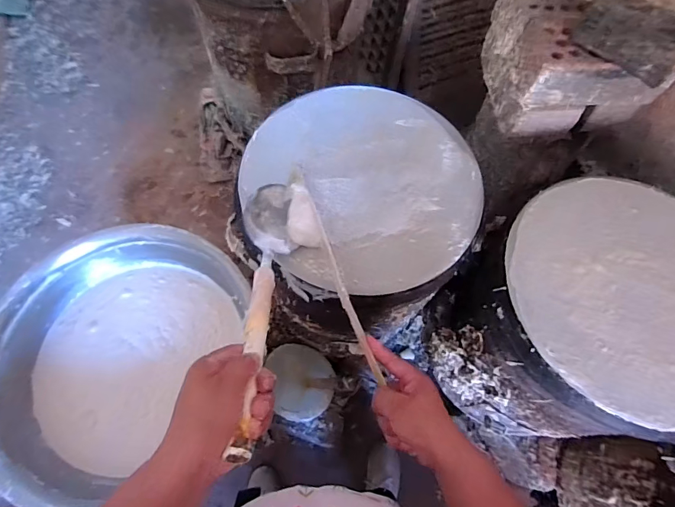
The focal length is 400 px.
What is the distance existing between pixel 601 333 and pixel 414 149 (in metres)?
0.37

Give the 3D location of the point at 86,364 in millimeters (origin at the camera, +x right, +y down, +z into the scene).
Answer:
(-520, 230, 824)

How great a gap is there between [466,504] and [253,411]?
224mm

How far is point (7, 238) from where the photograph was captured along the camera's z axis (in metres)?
1.50

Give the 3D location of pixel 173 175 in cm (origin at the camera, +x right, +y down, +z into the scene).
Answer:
(-65.1, -31.2, 157.9)

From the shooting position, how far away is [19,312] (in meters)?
0.78

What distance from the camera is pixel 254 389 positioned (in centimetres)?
35.3

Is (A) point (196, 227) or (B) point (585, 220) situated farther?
(A) point (196, 227)

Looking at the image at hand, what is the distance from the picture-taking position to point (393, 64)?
110.6 centimetres

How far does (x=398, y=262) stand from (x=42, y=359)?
75.9 centimetres

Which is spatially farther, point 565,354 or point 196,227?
point 196,227

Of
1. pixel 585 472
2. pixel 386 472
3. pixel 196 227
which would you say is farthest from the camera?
pixel 196 227

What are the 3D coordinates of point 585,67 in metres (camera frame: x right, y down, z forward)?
(0.390, -0.292, 0.625)

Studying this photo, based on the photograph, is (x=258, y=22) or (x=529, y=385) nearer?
(x=529, y=385)

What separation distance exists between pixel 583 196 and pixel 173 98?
5.529ft

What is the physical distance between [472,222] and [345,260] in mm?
203

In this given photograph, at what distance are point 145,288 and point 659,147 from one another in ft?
3.95

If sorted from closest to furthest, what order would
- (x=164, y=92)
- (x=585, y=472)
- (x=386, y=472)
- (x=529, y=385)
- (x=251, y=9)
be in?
(x=529, y=385), (x=251, y=9), (x=585, y=472), (x=386, y=472), (x=164, y=92)

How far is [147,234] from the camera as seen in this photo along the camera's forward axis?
0.84 m

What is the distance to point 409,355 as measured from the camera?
99.6 cm

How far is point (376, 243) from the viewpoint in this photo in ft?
1.87

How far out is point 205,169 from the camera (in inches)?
66.24

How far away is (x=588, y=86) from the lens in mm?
655
